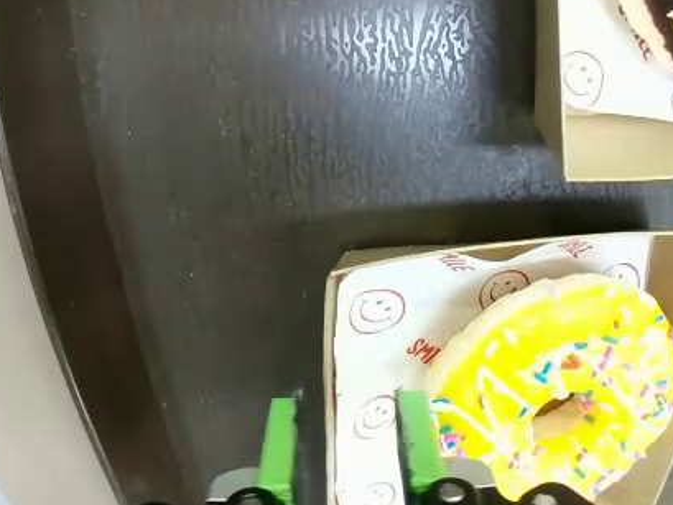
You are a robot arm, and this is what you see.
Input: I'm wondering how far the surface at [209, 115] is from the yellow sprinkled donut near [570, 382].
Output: 13.8 centimeters.
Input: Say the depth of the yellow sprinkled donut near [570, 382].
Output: 17.8 centimeters.
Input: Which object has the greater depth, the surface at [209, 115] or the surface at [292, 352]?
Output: The surface at [292, 352].
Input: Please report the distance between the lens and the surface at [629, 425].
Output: 18.4 centimeters.
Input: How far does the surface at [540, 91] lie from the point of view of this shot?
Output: 16.2 centimeters.
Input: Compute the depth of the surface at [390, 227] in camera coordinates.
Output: 18.7 centimeters.
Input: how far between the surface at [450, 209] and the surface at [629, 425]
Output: 9.9 centimeters.
